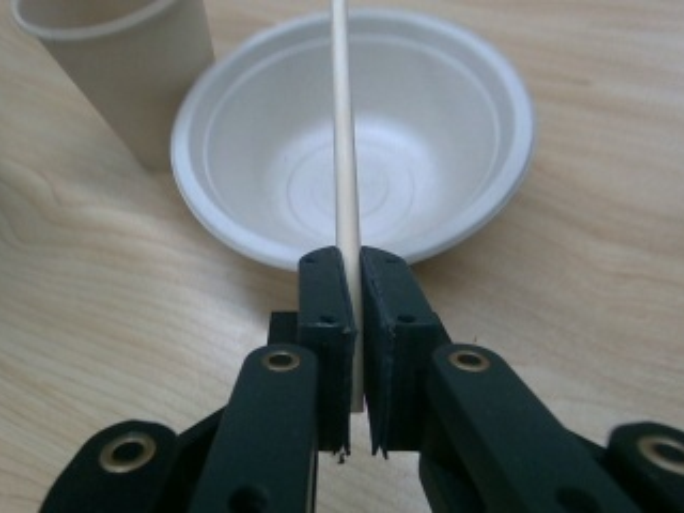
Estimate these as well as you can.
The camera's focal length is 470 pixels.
Along the viewing direction, how far away is the spot at pixel x=193, y=238 (cm)? Return JSON.

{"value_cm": 21.0}

Order the spot at pixel x=573, y=308 and the spot at pixel x=80, y=172 by distance to the camera: which is closest? Return JSON.

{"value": "spot at pixel x=573, y=308"}

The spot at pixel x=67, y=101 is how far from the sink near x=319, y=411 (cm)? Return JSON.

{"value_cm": null}

Locate the white bowl and estimate the distance from the camera (cm). Return JSON.

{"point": [454, 129], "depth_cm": 20.6}

